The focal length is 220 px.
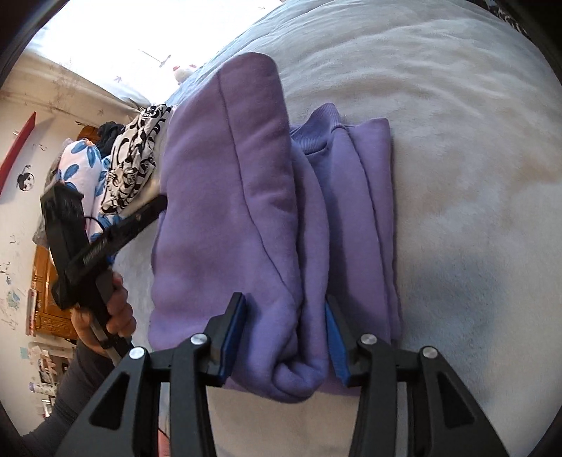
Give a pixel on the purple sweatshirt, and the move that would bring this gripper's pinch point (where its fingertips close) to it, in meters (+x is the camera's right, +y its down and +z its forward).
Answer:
(245, 210), offset (-0.024, -0.056, 0.003)

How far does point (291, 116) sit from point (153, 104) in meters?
1.38

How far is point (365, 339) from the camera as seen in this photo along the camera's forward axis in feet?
0.25

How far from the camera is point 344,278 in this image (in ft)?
0.48

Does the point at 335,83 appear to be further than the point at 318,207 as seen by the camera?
Yes

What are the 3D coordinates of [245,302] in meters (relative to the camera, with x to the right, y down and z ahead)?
(-0.020, 0.033, 0.115)

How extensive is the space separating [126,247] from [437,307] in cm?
86.4

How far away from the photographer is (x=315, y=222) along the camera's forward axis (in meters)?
0.14

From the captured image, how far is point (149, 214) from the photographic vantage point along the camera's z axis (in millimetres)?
181

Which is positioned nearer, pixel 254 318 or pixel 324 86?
pixel 254 318

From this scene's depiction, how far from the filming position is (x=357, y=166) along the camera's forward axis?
0.16 meters

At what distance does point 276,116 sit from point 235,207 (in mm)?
68

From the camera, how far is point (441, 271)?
12.8 cm

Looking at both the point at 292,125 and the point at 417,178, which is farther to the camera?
the point at 292,125

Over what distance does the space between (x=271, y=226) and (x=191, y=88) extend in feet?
2.98

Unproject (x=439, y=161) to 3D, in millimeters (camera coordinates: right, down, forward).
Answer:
(140, -72, 143)

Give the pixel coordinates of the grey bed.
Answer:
(474,175)

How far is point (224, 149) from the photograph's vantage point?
0.453 ft

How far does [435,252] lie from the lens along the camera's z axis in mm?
134
